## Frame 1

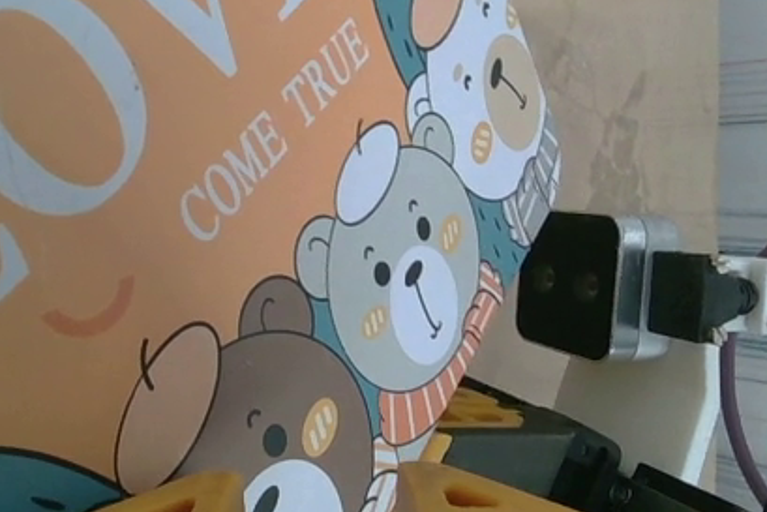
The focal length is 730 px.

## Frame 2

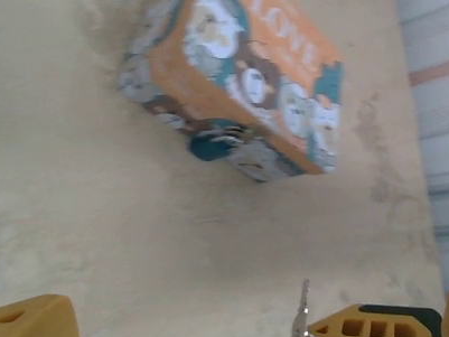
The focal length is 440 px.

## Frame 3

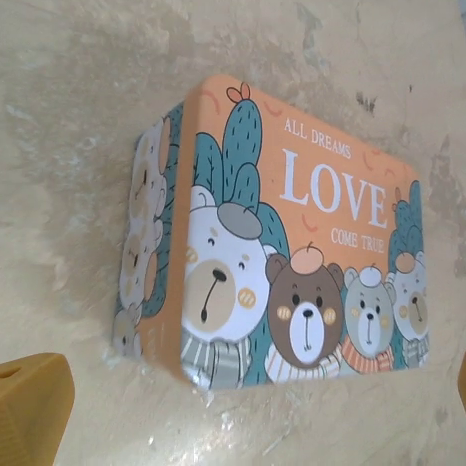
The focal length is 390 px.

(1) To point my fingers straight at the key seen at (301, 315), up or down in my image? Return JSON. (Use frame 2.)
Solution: {"value": "down"}
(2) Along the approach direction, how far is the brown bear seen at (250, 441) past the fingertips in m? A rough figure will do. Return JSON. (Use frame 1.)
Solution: {"value_m": 0.01}
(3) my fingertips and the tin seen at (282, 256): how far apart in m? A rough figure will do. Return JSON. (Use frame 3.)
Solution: {"value_m": 0.08}
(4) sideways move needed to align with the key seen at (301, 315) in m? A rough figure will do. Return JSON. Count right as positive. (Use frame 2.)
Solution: {"right_m": 0.02}
